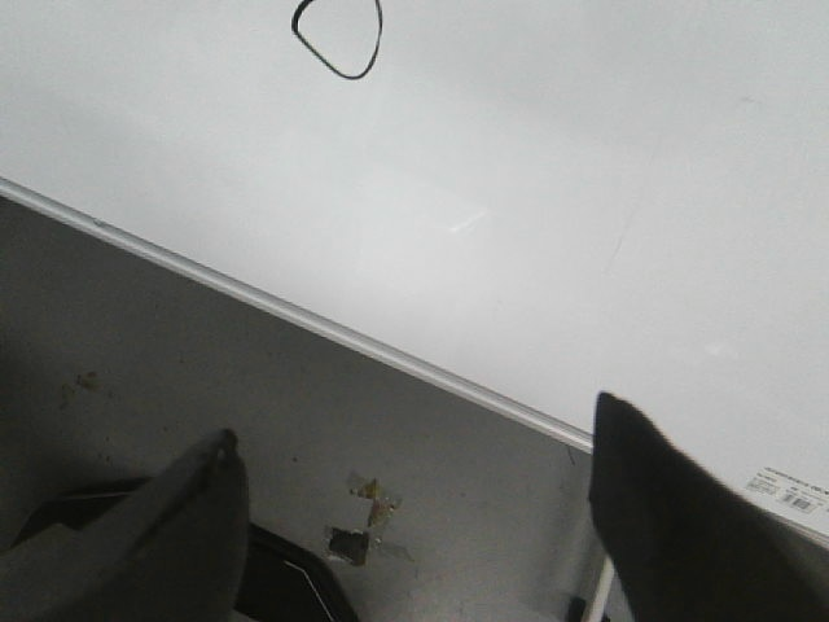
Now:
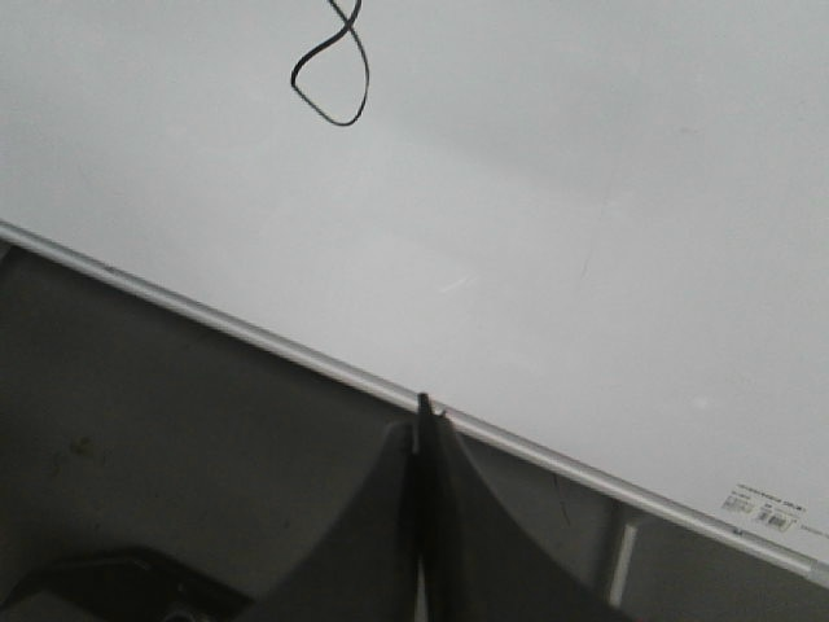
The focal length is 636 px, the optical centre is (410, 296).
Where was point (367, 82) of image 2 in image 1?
[379, 30]
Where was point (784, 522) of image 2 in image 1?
[809, 505]
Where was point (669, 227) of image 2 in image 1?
[718, 205]
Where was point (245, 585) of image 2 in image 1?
[255, 516]
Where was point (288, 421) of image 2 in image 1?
[294, 358]
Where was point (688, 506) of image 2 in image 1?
hidden
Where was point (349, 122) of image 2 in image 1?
[359, 75]
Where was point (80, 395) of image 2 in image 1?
[84, 329]
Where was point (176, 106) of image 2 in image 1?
[164, 52]
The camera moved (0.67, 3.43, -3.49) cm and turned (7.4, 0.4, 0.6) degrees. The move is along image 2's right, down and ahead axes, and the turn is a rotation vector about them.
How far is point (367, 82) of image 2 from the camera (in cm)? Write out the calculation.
In image 1: (379, 30)
Lens distortion: small
Without the rotation = (379, 30) rotated by (-7.4, -0.4, -0.6) degrees = (374, 122)
Parallax in y = 122 - 82 = 40 px
Pixels from centre = 122 - 296 = -174 px
Depth = (focal length * move down - pixels from centre * move ahead) / parallax = (636 * 3.43 - (-174) * (-3.49)) / 40 = (2181.48 - 607.26) / 40 = 1574.22 / 40 = 39.4 cm
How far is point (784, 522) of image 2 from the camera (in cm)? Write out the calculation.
In image 1: (809, 505)
Lens distortion: small
Without the rotation = (809, 505) rotated by (-7.4, -0.4, -0.6) degrees = (826, 595)
Parallax in y = 595 - 522 = 73 px
Pixels from centre = 595 - 296 = 299 px
Depth = (focal length * move down - pixels from centre * move ahead) / parallax = (636 * 3.43 - 299 * (-3.49)) / 73 = (2181.48 - (-1043.51)) / 73 = 3224.99 / 73 = 44.2 cm
